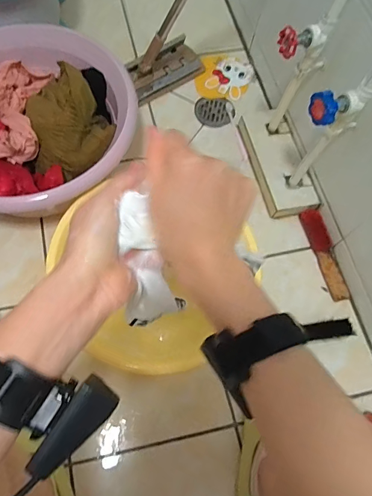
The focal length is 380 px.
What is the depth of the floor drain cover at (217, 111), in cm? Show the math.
Edges: (194, 112), (235, 112)
Physical size across the line of sight ≈ 11.0 cm
Size in pixels = 235 − 194 = 41 px
Distance = focal length × physical size ÷ size in pixels = 380 × 11.0 ÷ 41 = 102.0 cm
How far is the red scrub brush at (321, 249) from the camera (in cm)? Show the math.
Edges: (307, 208), (342, 300)
Physical size across the line of sight ≈ 21.8 cm
Size in pixels = √((342 − 307)² + (300 − 208)²) = 98 px
Distance = focal length × physical size ÷ size in pixels = 380 × 21.8 ÷ 98 = 84.5 cm
